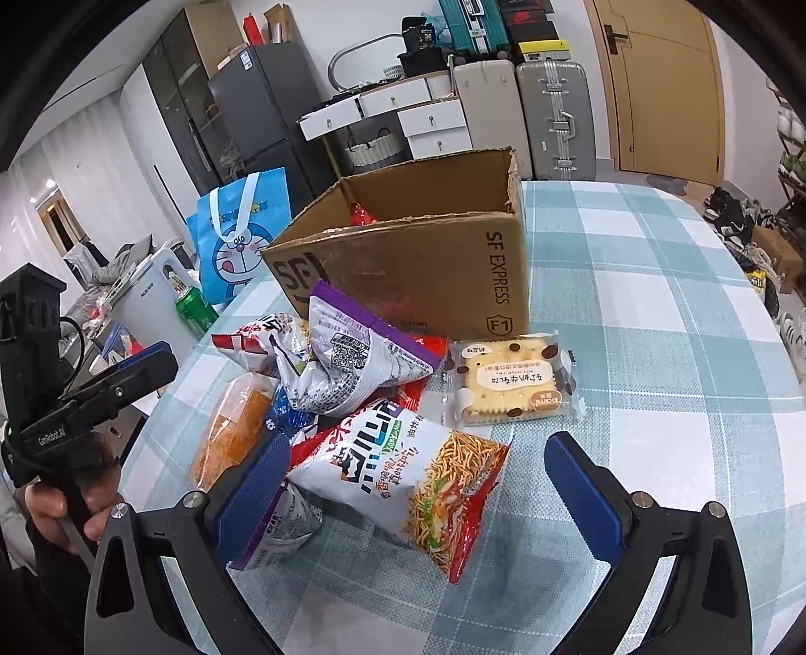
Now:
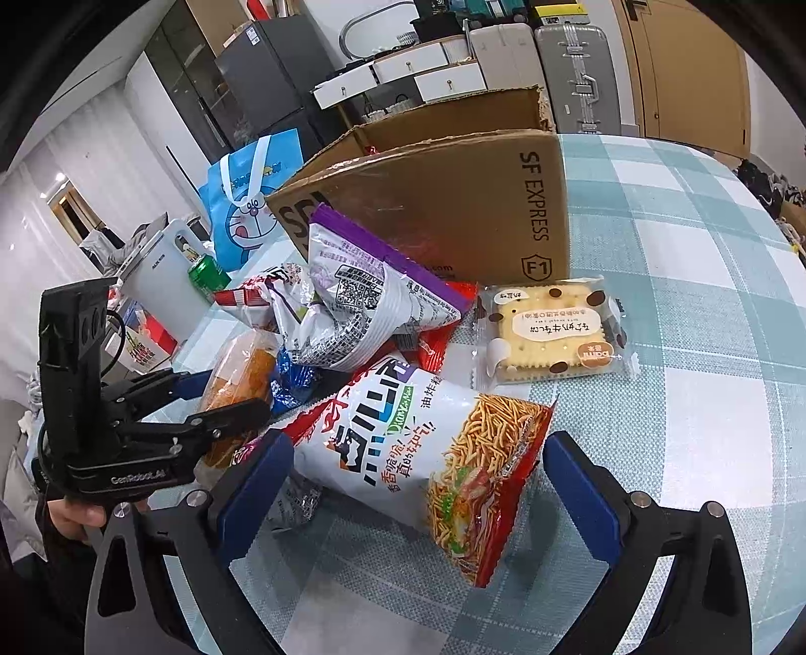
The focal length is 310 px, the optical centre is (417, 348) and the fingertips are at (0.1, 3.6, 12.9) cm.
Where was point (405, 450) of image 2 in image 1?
[395, 465]
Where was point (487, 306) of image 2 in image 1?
[456, 358]
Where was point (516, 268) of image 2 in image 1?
[481, 325]
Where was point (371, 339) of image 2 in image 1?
[359, 393]
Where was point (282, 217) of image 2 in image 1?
[276, 269]
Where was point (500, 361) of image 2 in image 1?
[465, 407]
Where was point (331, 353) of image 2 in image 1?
[326, 403]
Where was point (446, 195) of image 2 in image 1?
[422, 265]
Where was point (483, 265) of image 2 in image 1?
[453, 321]
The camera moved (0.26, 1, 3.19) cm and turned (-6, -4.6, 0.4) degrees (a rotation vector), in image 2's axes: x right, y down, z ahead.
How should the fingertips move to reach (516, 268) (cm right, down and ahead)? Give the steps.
Same point in image 1: (481, 325)
Lens distortion: too large to triangulate
Estimated depth ≈ 17.8 cm
Right of the camera ≈ 6.0 cm
Down from the camera ≈ -4.9 cm
Offset = (right, down, depth) - fingertips = (6.0, -4.9, 17.8) - (0.1, 3.6, 12.9) = (5.9, -8.5, 4.9) cm
Between the fingers? no
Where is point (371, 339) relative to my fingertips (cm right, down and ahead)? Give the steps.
Same point in image 1: (359, 393)
Lens distortion: too large to triangulate
Estimated depth ≈ 12.6 cm
Right of the camera = (x - centre x) · depth / focal length = (371 - 417) · 12.6 / 310 = -1.9 cm
Down from the camera = (y - centre y) · depth / focal length = (339 - 348) · 12.6 / 310 = -0.4 cm
Offset = (right, down, depth) - fingertips = (-1.9, -0.4, 12.6) - (0.1, 3.6, 12.9) = (-2.0, -4.0, -0.3) cm
Between the fingers? no
